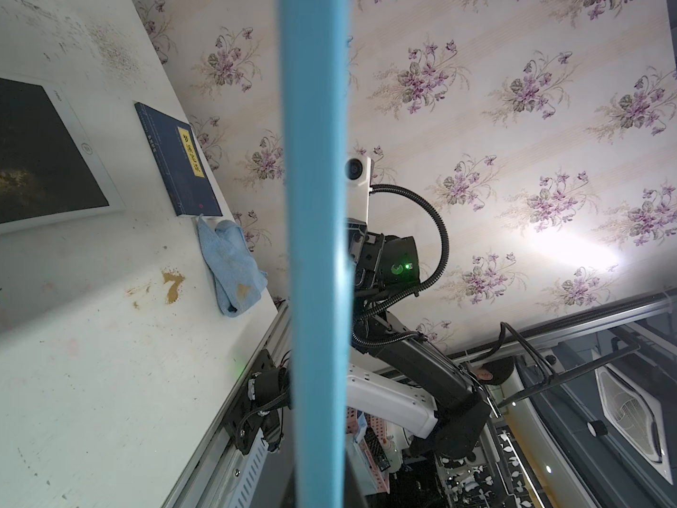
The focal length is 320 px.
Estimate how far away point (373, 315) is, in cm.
42.9
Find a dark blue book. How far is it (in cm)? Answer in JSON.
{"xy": [178, 163], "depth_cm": 58.2}
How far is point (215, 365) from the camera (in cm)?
51.2
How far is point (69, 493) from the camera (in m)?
0.27
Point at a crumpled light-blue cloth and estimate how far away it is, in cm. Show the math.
Position in the image: (230, 266)
Edges: (220, 221), (248, 309)
Size in pixels = √((248 − 220)² + (309 − 221)²) = 92 px
Real size ≈ 16.9 cm
Depth = focal length × real size ÷ size in pixels = 320 × 16.9 ÷ 92 = 58.8 cm
